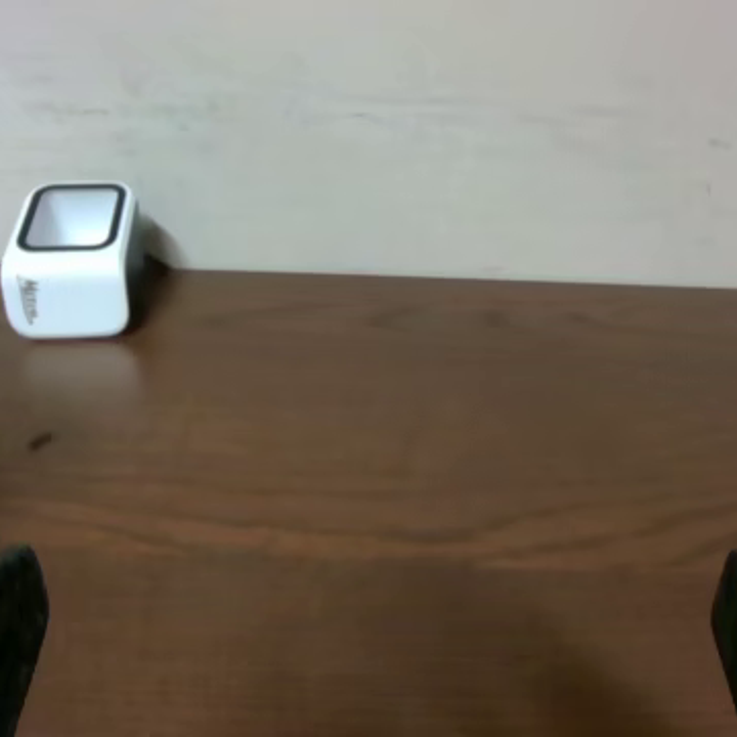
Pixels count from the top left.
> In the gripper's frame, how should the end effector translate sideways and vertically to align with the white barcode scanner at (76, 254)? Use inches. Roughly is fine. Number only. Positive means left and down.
[+8, +2]
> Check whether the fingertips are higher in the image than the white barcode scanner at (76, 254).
no
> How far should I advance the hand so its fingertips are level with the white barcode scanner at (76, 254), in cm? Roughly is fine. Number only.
39
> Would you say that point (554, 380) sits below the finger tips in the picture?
no
